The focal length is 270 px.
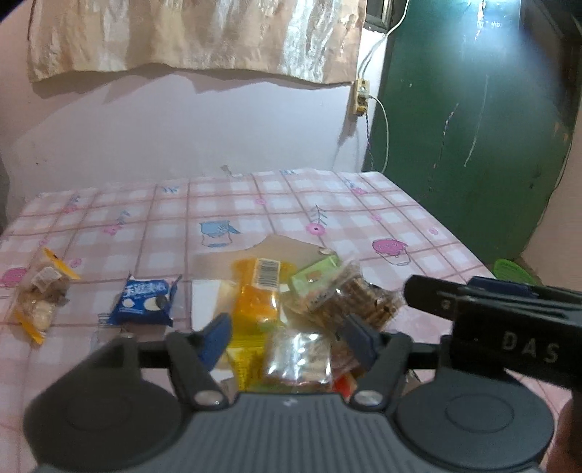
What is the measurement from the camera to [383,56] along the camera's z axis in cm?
85.6

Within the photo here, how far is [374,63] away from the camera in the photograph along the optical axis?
2.861 feet

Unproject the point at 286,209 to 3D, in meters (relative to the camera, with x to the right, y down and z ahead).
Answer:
(-0.006, -0.075, 0.454)

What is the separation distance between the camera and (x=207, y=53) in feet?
2.245

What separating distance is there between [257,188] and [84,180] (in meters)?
0.800

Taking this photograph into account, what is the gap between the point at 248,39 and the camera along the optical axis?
68.1cm

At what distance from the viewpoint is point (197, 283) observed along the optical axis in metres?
0.293

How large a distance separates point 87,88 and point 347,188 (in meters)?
0.919

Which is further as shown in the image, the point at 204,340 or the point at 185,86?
the point at 185,86

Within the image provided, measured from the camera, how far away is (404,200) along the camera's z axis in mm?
536

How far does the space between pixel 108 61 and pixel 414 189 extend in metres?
1.143

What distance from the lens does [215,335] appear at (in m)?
0.111

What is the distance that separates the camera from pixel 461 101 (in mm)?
596

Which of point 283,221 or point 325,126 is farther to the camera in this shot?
point 325,126

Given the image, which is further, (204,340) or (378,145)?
(378,145)

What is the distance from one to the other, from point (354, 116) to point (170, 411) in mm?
1190

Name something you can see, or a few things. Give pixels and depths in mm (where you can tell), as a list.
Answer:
- green pack [315, 278]
- yellow-edged clear pack [38, 295]
- clear wrapped snack [297, 358]
- barcode [266, 273]: 257 mm
- pink checked tablecloth [255, 204]: 454 mm
- blue cookie pack [144, 302]: 233 mm

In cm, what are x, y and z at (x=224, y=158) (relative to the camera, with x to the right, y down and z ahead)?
(-25.2, -36.6, 97.2)
